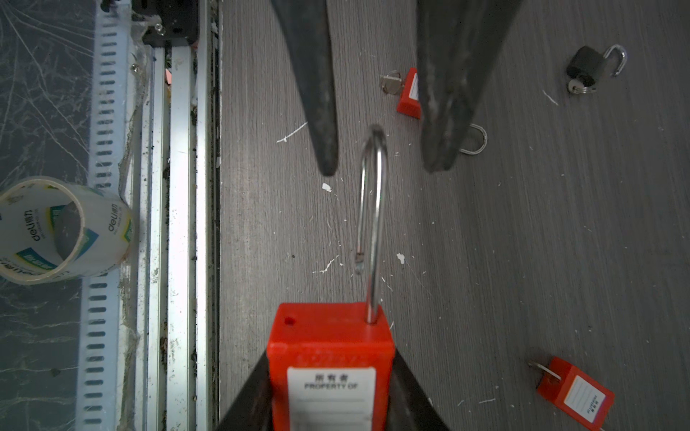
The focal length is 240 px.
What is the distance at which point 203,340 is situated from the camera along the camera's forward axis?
248mm

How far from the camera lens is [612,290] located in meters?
0.25

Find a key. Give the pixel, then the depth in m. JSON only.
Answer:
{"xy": [390, 82], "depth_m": 0.264}

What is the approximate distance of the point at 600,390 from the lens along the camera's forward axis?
0.22 metres

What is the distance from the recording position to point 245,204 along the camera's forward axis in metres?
0.26

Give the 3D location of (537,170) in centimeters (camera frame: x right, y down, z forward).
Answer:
(22.8, -4.8, 26.4)

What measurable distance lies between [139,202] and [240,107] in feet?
0.48

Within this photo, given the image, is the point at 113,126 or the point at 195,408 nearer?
the point at 195,408

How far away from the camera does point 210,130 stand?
0.896 ft

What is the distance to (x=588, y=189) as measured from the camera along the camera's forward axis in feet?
0.86

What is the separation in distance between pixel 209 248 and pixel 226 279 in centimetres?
3.6

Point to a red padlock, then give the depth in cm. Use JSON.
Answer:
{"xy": [331, 343], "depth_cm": 7.3}

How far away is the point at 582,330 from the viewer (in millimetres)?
246

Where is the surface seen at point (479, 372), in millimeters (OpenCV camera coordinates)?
(151, 146, 242)

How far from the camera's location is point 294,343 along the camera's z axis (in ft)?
0.24

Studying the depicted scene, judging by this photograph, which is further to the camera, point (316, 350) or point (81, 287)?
point (81, 287)

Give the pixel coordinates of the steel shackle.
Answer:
(373,208)

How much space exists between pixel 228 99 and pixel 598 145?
0.42 meters

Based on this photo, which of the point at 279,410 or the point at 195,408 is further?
the point at 195,408

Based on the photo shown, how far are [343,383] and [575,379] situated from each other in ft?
0.93
